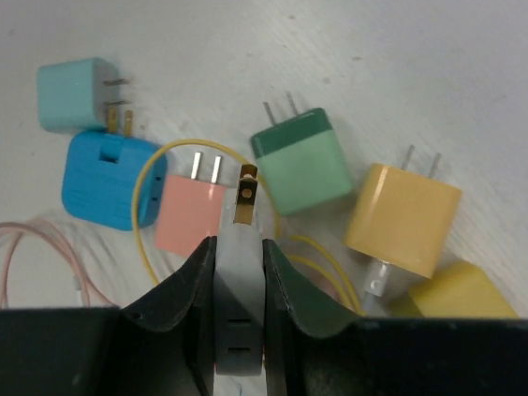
Measure the width of the plug seen at (77, 90) from the image. Tell me briefly. Answer: 4.8 centimeters
Identify whichever of the yellow charger seen at (405, 211) and the pink charger seen at (189, 216) lies farther from the camera. Tell me briefly. Answer: My answer is the pink charger.
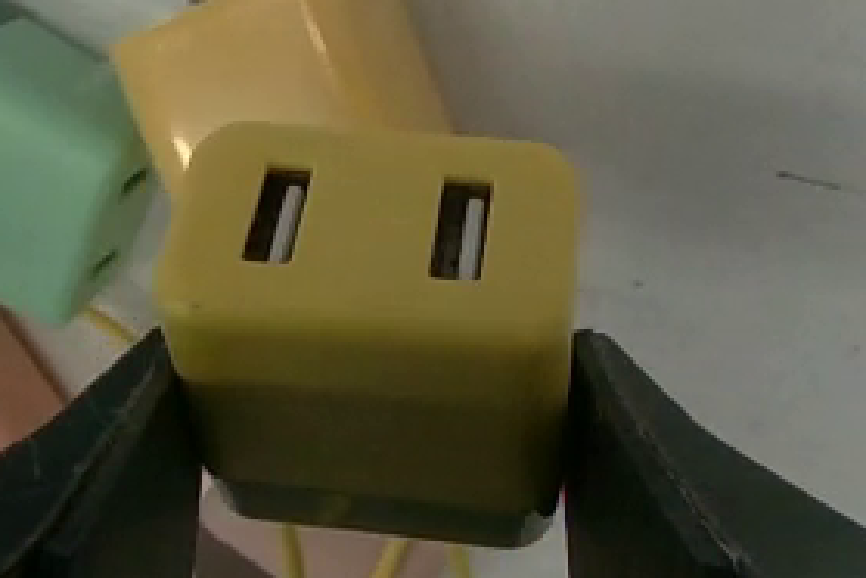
Identify whichever of the yellow charger seen at (311, 45) and the plug seen at (364, 287) lies farther from the camera. Tell me briefly. Answer: My answer is the yellow charger.
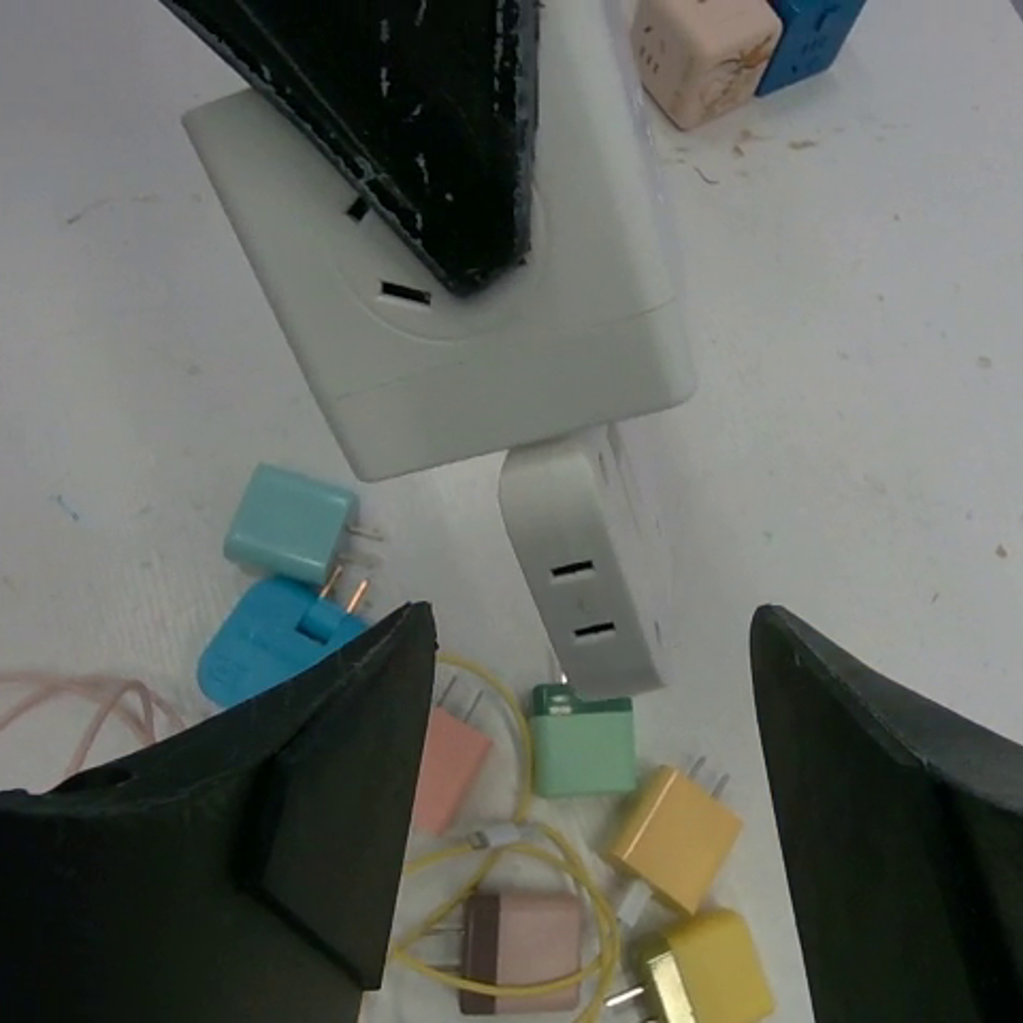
Identify whichever of the yellow charger seen at (674, 842) and the white plug seen at (578, 516) lies farther from the camera. Tell me briefly. Answer: My answer is the yellow charger.
